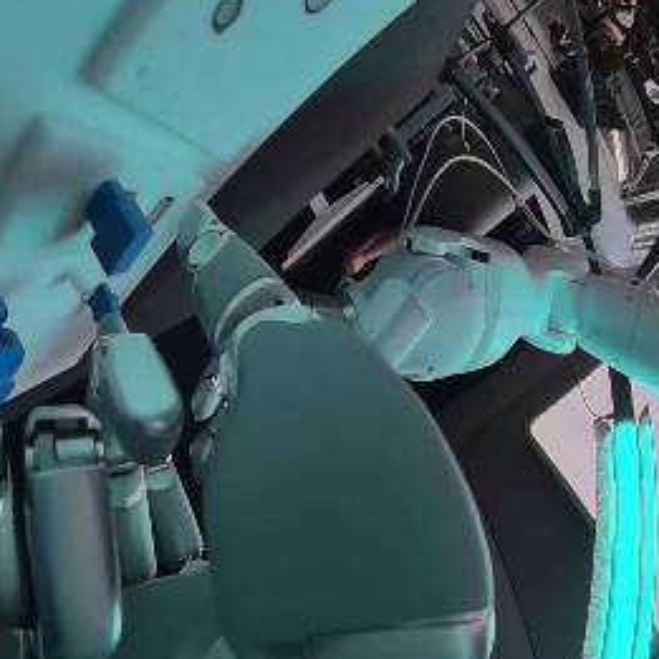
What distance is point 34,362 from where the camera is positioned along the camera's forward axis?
0.605ft

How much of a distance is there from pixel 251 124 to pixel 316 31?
0.178 ft

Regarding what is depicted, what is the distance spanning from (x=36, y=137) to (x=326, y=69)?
16.9cm

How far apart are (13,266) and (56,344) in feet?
0.42

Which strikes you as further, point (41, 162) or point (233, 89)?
point (233, 89)

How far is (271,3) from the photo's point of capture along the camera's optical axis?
102mm

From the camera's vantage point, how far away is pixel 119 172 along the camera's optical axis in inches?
4.35

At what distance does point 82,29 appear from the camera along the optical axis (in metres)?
0.06

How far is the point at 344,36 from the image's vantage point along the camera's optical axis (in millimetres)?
169

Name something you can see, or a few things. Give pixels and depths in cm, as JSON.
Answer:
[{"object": "small blue peg", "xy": [99, 299], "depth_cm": 18.3}]

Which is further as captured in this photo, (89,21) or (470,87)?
(470,87)

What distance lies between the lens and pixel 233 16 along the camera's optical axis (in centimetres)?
9.4

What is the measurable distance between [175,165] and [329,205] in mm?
1462

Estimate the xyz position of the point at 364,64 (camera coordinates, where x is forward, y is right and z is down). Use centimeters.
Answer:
(24.0, 3.7, -15.9)

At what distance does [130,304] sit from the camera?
10.87 inches

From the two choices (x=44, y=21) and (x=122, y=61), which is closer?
(x=44, y=21)

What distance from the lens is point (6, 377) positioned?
11.9 centimetres

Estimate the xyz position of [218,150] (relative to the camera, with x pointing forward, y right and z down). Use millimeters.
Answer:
(162, -53, -76)
